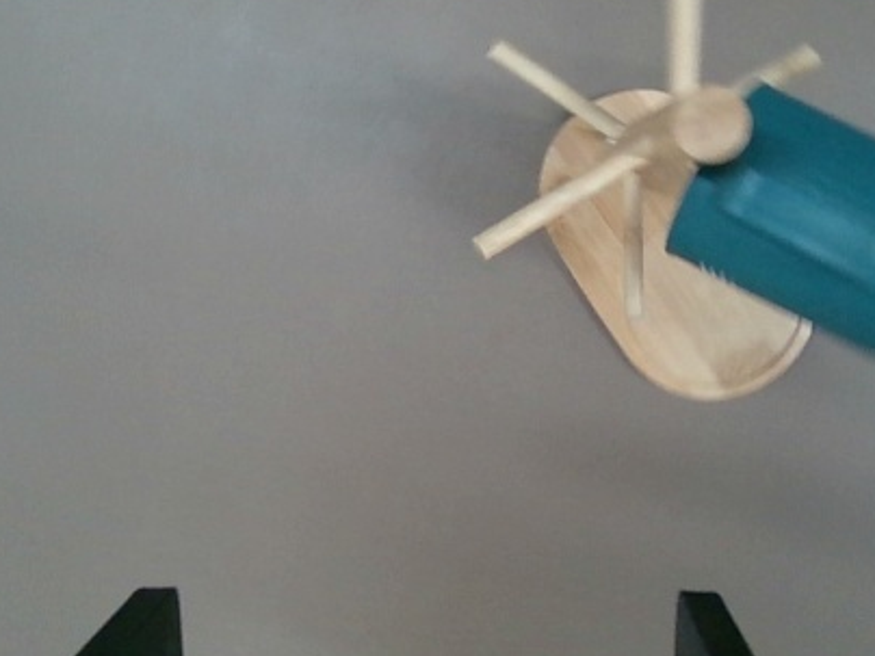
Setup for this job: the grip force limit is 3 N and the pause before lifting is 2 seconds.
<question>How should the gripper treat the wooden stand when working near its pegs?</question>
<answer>Move slowly and avoid knocking the pegs</answer>
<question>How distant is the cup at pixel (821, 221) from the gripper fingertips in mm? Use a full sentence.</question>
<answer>From the end effector fingertips to the cup at pixel (821, 221) it is 209 millimetres.</answer>
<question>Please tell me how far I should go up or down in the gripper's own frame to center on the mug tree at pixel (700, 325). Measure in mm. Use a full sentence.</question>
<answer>Viewed through the wrist-mounted camera, the mug tree at pixel (700, 325) is displaced vertically from the gripper's boresight by 26 millimetres up.</answer>
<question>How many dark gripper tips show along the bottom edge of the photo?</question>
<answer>Two</answer>
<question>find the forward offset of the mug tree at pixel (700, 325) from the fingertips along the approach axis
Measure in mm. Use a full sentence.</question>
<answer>The mug tree at pixel (700, 325) lies ahead of the gripper tips, along the gripper axis, by 399 millimetres.</answer>
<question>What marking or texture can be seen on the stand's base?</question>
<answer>The base shows a light natural wood grain.</answer>
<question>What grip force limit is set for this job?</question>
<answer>3 N</answer>
